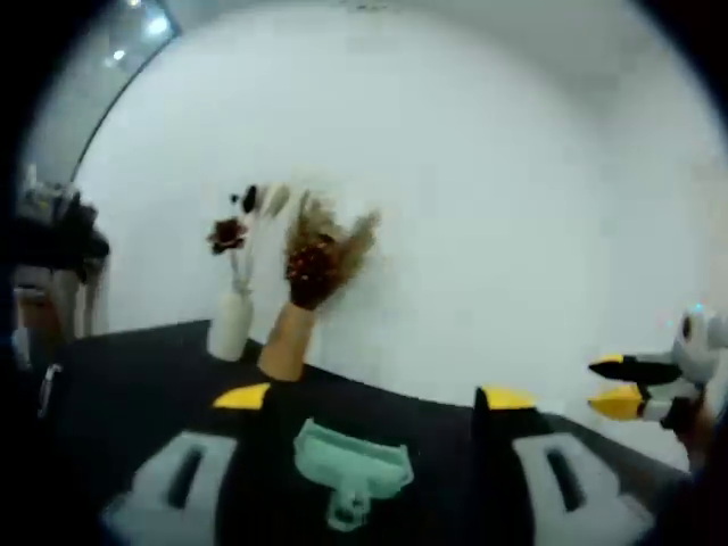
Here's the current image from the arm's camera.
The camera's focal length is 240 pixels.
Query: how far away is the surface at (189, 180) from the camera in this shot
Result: 532 millimetres
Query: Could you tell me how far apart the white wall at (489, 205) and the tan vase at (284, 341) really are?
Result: 609 millimetres
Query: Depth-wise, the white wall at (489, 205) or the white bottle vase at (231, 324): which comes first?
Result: The white bottle vase
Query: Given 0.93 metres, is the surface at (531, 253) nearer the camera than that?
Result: Yes
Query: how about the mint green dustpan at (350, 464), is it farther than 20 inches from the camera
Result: No
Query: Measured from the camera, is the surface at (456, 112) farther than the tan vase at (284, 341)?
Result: Yes
